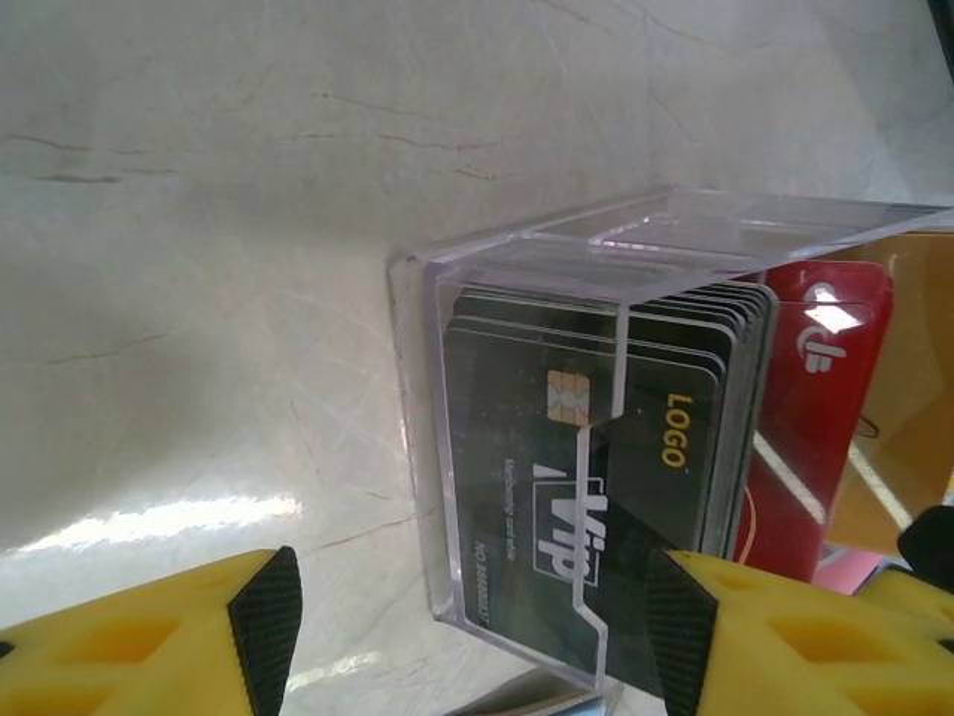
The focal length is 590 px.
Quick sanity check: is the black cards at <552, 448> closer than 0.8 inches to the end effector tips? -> no
